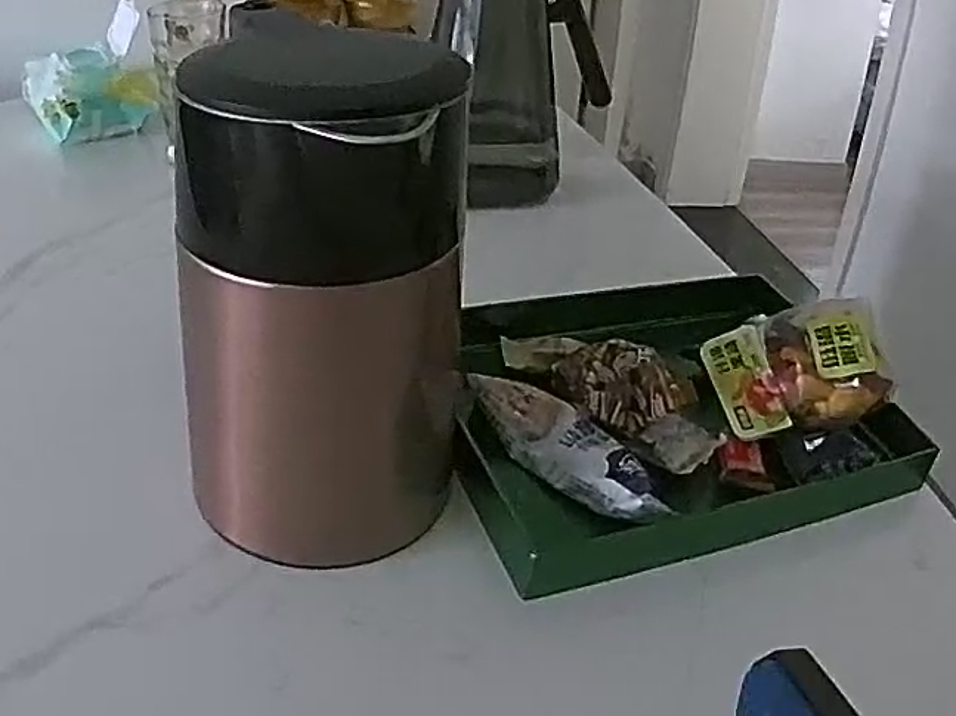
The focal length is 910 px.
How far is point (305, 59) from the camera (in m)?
0.37
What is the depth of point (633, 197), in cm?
83.7
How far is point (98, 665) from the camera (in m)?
0.41
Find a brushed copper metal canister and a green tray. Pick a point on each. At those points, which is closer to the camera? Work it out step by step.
Brushed copper metal canister: at (324, 142), depth ~ 33.7 cm
Green tray: at (553, 548), depth ~ 42.9 cm
Compare the depths: 33.7 < 42.9
Closer: brushed copper metal canister
